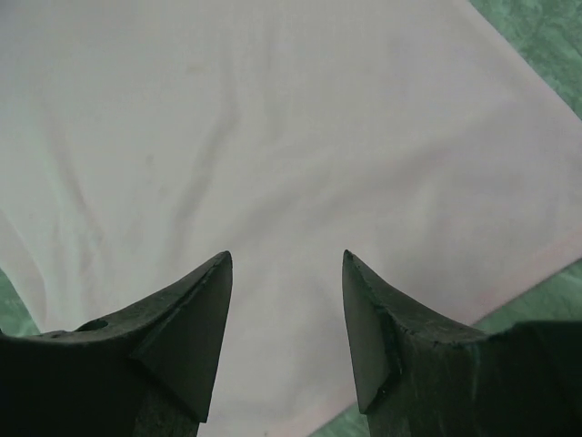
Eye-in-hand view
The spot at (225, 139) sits 285 millimeters from the camera.
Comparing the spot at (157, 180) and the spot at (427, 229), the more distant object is the spot at (157, 180).
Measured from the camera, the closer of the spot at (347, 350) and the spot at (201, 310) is the spot at (201, 310).
